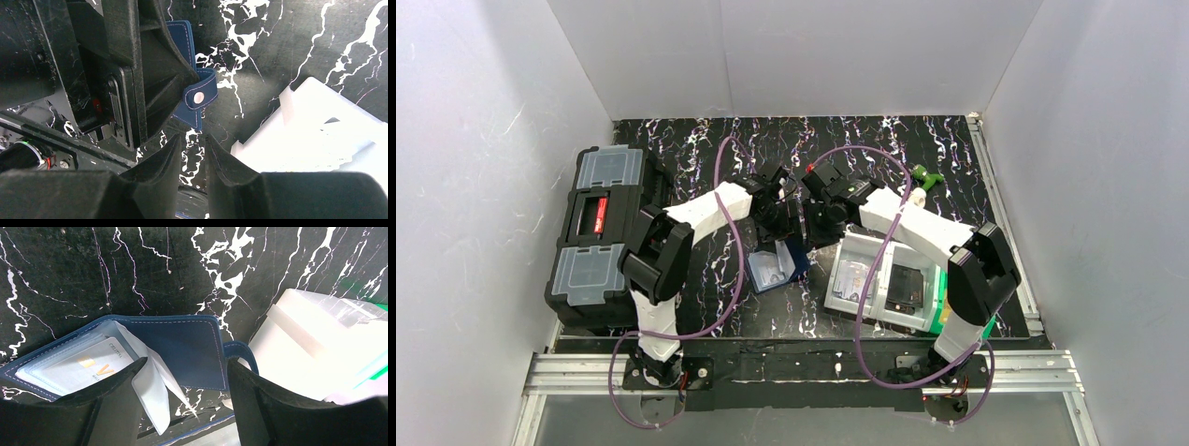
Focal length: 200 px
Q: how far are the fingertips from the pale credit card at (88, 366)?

7.3 centimetres.

